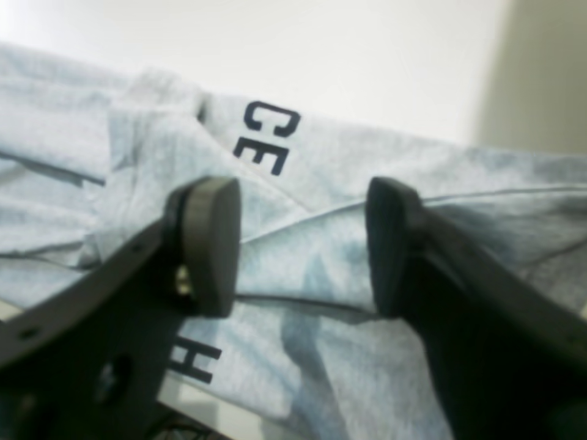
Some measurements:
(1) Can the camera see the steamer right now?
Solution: No
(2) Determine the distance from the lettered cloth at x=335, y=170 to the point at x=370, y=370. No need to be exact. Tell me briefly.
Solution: 11 cm
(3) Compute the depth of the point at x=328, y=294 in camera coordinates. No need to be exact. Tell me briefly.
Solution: Maybe 18 cm.
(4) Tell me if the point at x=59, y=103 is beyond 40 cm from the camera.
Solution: No
